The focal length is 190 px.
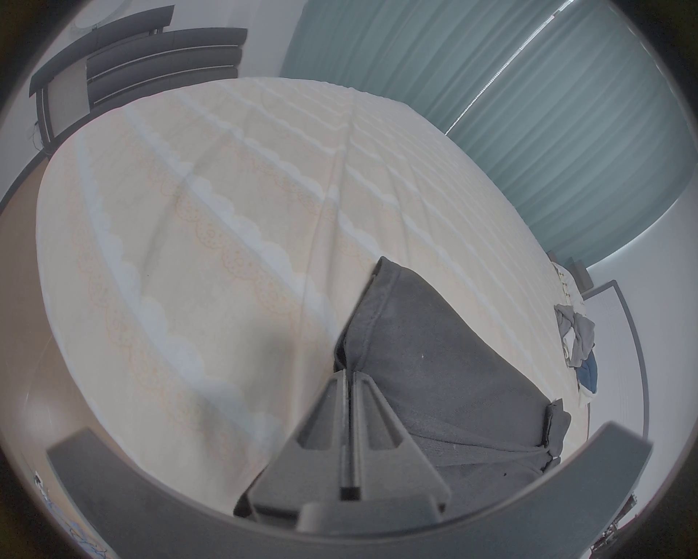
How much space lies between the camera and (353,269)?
13.7cm

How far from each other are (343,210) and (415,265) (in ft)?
0.275

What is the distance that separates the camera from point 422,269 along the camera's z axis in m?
0.174

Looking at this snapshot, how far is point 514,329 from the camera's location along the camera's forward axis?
8.72 inches

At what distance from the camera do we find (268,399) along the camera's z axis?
80mm

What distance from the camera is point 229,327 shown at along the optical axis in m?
0.087

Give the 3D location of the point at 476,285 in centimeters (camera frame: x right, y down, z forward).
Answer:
(16.4, 0.7, 21.1)

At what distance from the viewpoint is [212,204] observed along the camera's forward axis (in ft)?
0.357

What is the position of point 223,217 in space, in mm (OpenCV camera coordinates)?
(-83, -42, 109)

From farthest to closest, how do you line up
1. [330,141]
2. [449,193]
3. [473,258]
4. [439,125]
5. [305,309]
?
[439,125]
[449,193]
[473,258]
[330,141]
[305,309]

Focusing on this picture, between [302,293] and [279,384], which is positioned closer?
[279,384]

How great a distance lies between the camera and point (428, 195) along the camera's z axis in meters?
0.258

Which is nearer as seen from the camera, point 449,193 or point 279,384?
point 279,384

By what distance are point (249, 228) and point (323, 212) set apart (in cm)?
5.9

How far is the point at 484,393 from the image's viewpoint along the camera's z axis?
134 mm

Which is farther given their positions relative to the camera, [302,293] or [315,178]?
[315,178]

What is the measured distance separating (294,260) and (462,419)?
179 mm

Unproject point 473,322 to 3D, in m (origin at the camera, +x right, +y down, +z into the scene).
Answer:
(0.137, 0.046, 0.178)

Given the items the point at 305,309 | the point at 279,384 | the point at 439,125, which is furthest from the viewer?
the point at 439,125

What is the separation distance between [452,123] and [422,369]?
1598 mm

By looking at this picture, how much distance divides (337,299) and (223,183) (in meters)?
0.125

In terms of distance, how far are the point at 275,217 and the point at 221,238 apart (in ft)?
0.136

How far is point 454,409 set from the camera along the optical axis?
0.117 meters
